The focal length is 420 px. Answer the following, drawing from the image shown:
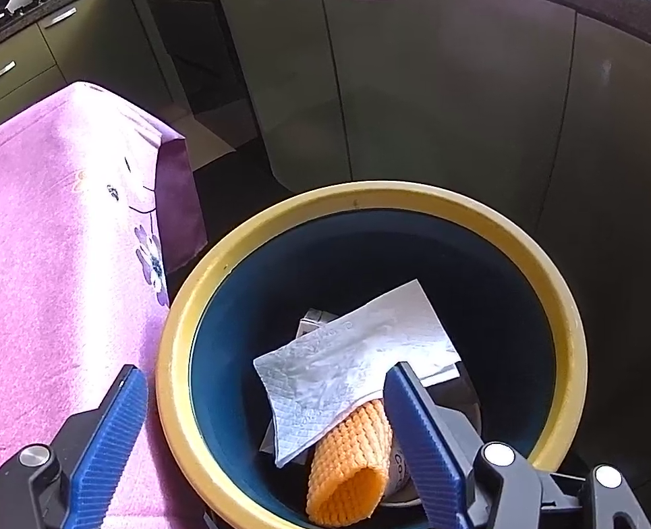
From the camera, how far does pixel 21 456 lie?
6.0 centimetres

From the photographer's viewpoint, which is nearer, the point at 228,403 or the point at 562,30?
the point at 228,403

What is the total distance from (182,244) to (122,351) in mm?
445

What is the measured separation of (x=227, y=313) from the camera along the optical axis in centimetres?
26.8

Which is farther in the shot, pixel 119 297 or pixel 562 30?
pixel 562 30

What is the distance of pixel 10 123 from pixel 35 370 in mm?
343

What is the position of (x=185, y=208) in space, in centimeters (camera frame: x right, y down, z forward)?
(-20.7, -8.4, 59.1)

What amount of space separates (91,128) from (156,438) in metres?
0.28

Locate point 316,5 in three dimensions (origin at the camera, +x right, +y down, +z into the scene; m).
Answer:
(0.001, -0.427, 0.591)

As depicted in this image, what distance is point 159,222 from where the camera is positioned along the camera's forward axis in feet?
1.81

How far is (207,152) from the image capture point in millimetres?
1492

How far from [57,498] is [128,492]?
10.3 cm

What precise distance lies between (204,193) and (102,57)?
2.719 feet

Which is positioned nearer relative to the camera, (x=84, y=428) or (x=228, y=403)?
(x=84, y=428)

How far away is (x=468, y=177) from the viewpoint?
1.889ft

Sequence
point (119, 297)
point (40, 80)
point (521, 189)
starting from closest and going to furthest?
point (119, 297) < point (521, 189) < point (40, 80)

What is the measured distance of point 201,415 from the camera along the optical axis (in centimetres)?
20.9

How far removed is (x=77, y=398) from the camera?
15.6cm

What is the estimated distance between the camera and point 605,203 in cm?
39.1

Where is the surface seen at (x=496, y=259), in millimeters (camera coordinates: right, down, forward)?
(116, -4, 263)

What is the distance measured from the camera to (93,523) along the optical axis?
61mm

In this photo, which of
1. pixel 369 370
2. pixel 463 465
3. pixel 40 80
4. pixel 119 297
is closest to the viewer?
pixel 463 465

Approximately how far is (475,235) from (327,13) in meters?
0.51
